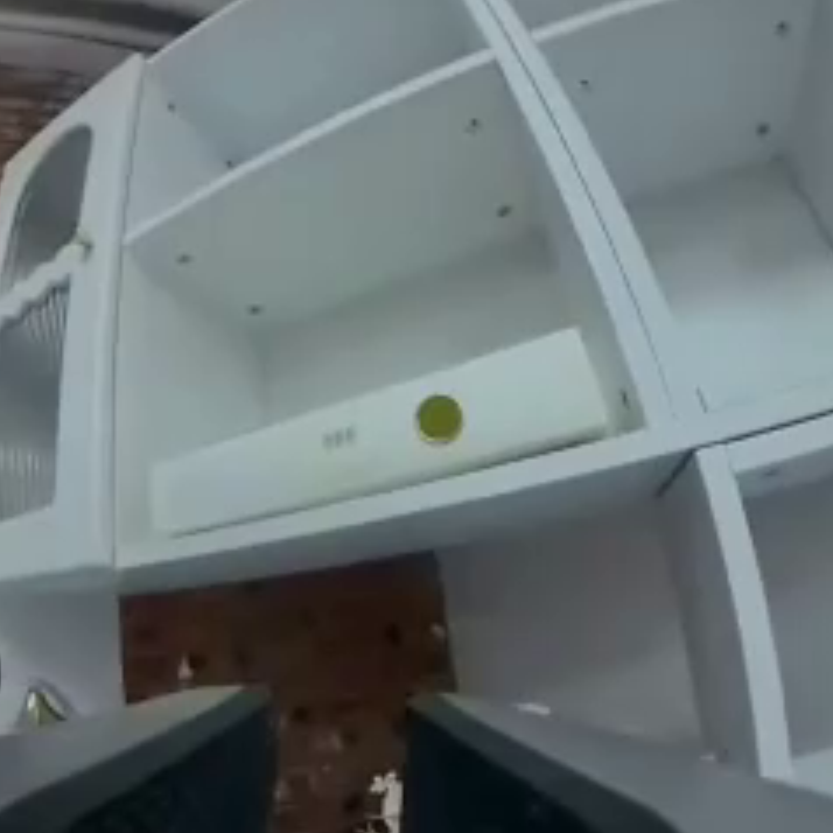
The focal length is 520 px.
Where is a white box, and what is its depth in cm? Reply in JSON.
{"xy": [386, 428], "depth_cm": 30.2}
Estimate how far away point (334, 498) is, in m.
0.32
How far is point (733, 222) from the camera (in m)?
0.44
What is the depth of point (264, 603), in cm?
86.4
